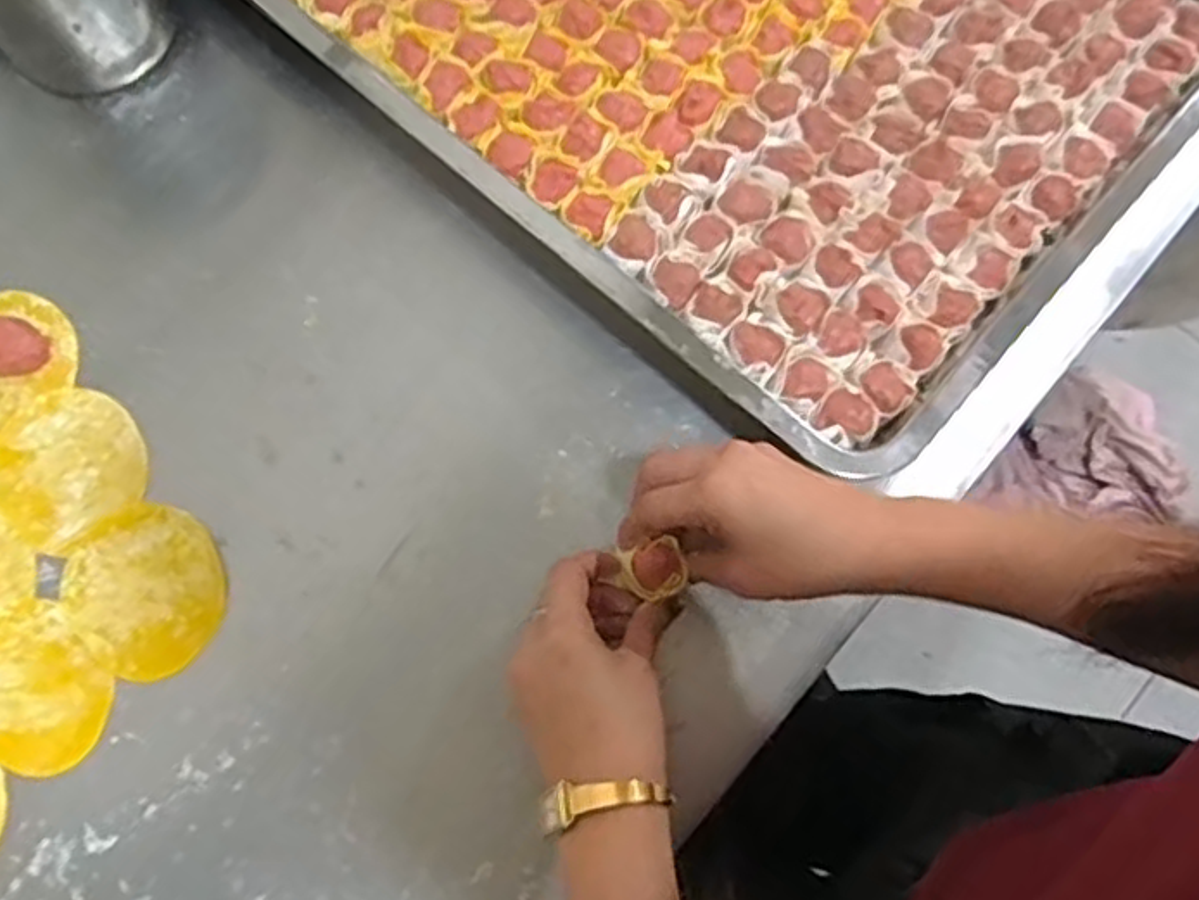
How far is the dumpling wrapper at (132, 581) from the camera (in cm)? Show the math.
Endpoints: (90, 531), (195, 661)
Real size ≈ 8.8 cm
Apparent size = sqrt((195 - 90)^2 + (661 - 531)^2) = 167 px
Focal length ≈ 970 px
Depth = focal length * real size / apparent size = 970 * 8.8 / 167 = 51.1 cm
